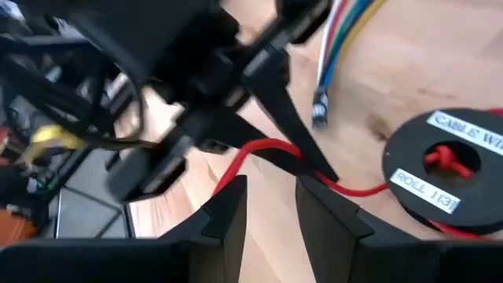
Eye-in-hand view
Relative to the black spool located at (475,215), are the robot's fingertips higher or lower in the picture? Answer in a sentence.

In the picture, the robot's fingertips appear higher than the black spool located at (475,215).

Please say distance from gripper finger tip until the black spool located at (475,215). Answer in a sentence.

The Euclidean distance from the gripper fingertips to the black spool located at (475,215) is 10.0 cm.

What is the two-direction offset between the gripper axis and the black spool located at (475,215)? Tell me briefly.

The gripper should go 9.8 cm right and 2.1 cm down.

